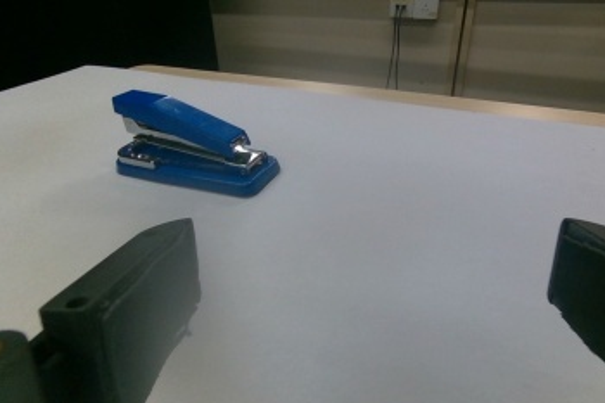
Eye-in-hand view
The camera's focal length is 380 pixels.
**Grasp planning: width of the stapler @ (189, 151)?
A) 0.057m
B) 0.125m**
A

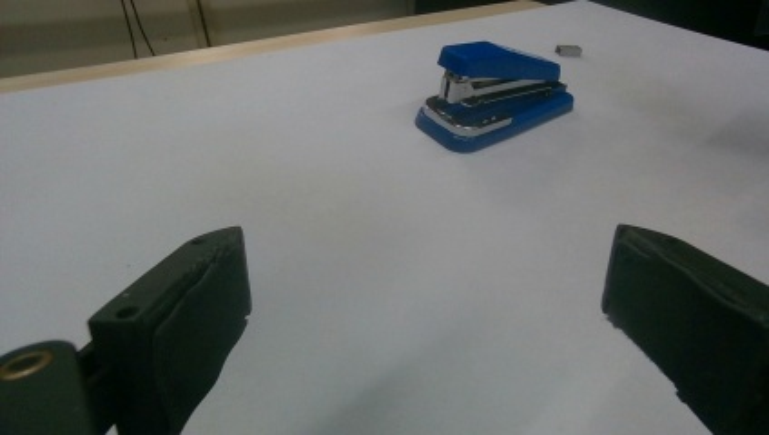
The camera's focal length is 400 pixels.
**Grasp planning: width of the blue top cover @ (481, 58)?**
0.021m

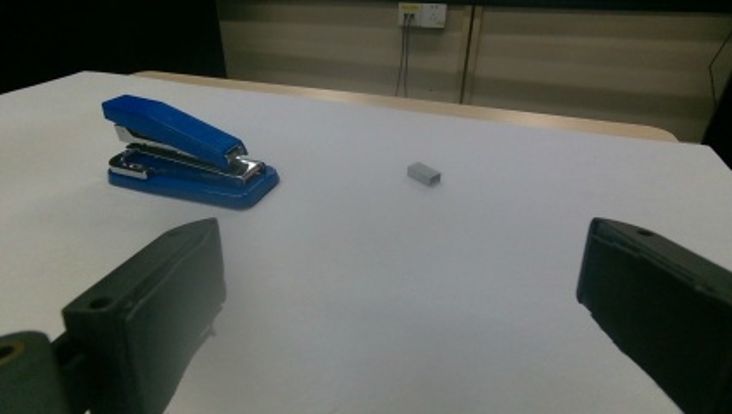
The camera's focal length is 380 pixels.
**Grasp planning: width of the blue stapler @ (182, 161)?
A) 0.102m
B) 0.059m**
B

